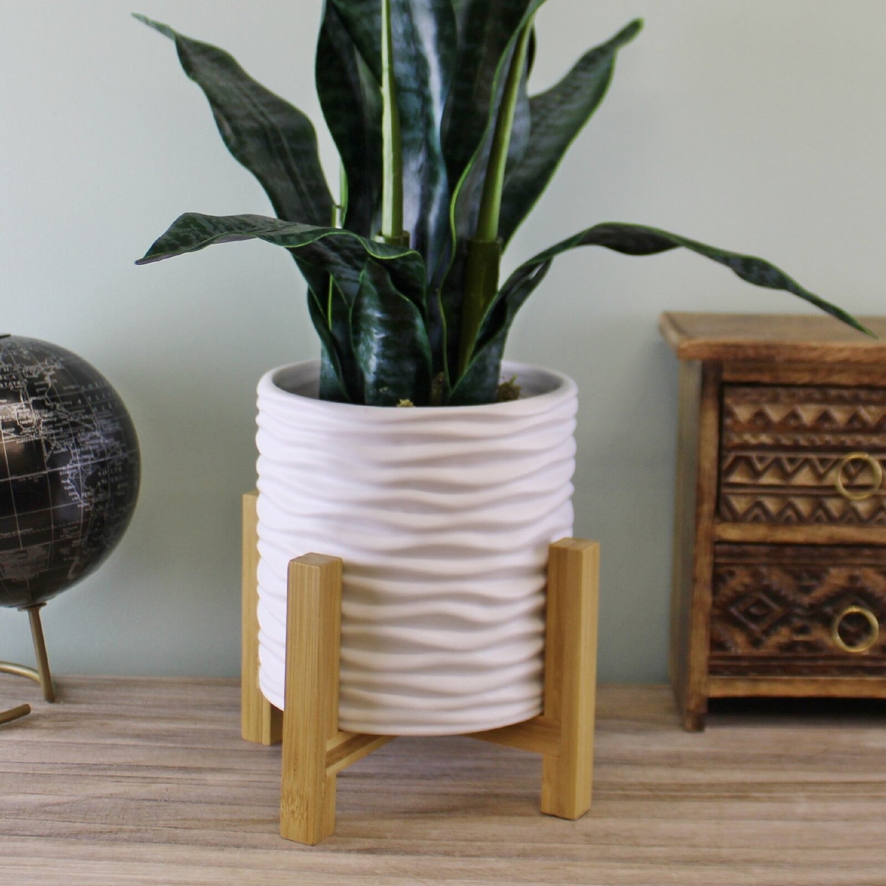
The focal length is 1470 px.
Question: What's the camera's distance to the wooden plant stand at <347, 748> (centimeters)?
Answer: Estimated at 68.8 cm.

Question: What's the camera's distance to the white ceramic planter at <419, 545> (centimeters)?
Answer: Estimated at 65.9 cm.

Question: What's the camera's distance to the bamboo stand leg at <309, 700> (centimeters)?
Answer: Estimated at 66.1 cm.

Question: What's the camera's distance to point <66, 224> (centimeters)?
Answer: Estimated at 85.1 cm.

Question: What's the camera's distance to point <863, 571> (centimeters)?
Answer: Estimated at 76.5 cm.

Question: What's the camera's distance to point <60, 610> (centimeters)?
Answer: Estimated at 88.2 cm.

